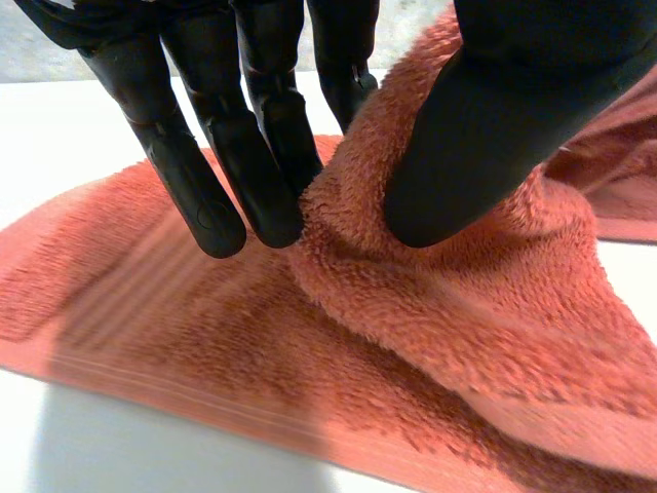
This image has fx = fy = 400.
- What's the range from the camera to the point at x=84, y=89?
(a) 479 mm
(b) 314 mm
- a
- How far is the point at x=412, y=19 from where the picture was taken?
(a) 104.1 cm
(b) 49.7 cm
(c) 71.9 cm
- c
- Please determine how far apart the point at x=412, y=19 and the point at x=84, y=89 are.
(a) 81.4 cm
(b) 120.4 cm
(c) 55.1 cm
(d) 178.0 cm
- c
